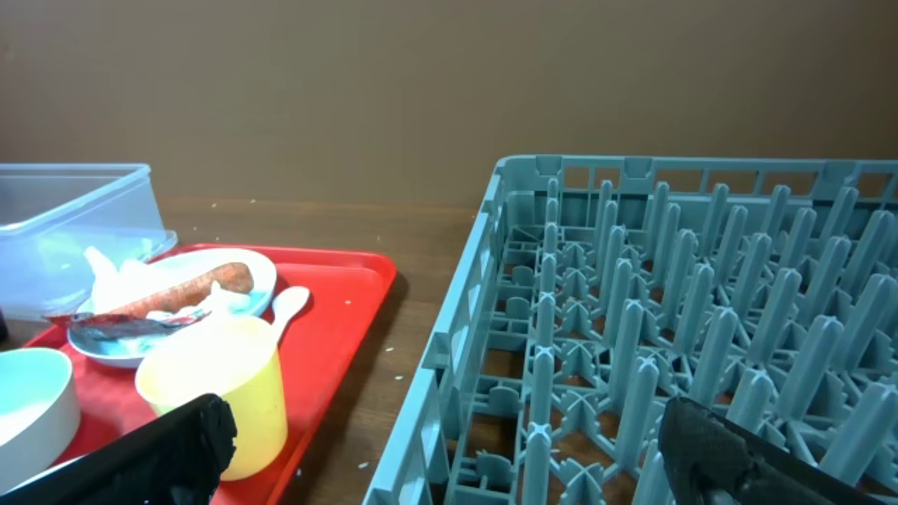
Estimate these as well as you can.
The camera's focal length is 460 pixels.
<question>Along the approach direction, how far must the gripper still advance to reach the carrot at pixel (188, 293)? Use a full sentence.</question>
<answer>The forward offset of the carrot at pixel (188, 293) from the gripper's fingertips along the gripper's axis is 11.6 inches.</answer>
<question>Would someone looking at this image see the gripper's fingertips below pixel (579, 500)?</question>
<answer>Nope.</answer>
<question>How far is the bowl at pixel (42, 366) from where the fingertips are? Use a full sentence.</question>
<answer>The straight-line distance between the gripper tips and the bowl at pixel (42, 366) is 15.3 inches.</answer>
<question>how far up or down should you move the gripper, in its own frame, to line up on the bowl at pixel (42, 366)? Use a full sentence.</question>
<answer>For the arm to point straight at the bowl at pixel (42, 366), its up/down shift in gripper coordinates is 5.8 inches down.</answer>
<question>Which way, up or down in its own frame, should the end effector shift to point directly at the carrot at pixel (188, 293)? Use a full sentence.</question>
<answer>In the end effector's frame, pointing straight at the carrot at pixel (188, 293) requires the gripper to move down.</answer>
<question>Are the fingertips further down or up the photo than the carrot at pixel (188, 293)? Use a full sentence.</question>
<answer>In the photo, the fingertips appear further down.</answer>
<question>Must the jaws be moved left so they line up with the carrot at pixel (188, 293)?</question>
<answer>yep</answer>
